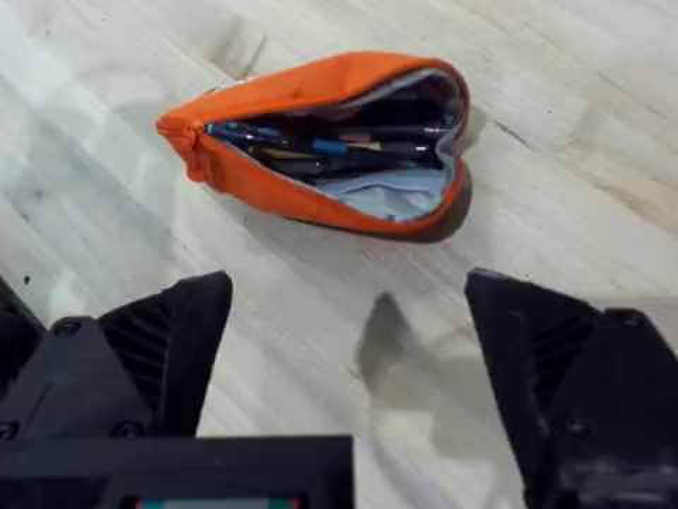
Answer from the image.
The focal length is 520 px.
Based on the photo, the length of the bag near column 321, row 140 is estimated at 21 cm.
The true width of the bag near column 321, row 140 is 11 cm.
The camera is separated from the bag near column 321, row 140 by 36 cm.
